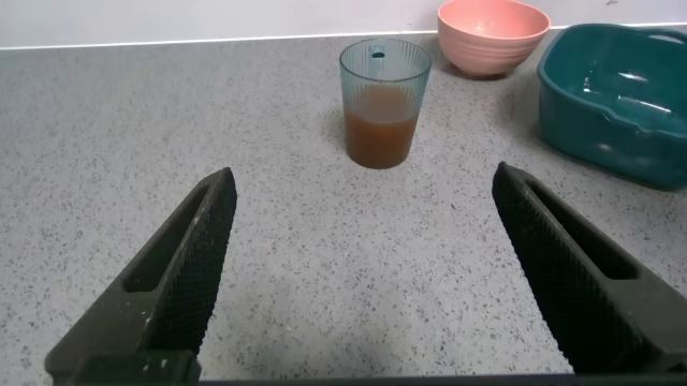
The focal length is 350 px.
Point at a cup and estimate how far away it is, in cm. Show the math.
Location: (384, 64)
Edge pixels: (385, 39), (385, 167)
Size in the image = 167 - 39 = 128 px
Actual size ≈ 13.1 cm
Depth = focal length · actual size / size in the image = 350 · 13.1 / 128 = 35.8 cm
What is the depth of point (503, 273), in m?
0.286
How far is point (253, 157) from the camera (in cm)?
39.3
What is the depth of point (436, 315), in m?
0.263
